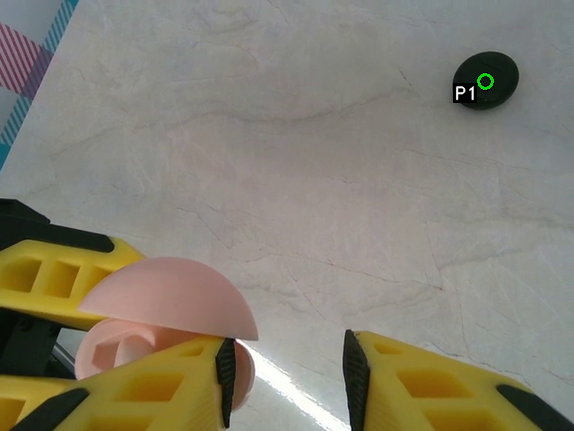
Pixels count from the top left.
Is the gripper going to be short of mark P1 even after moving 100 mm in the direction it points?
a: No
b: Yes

b: Yes

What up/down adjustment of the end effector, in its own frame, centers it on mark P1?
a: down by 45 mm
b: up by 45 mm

b: up by 45 mm

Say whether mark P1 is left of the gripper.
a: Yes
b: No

b: No

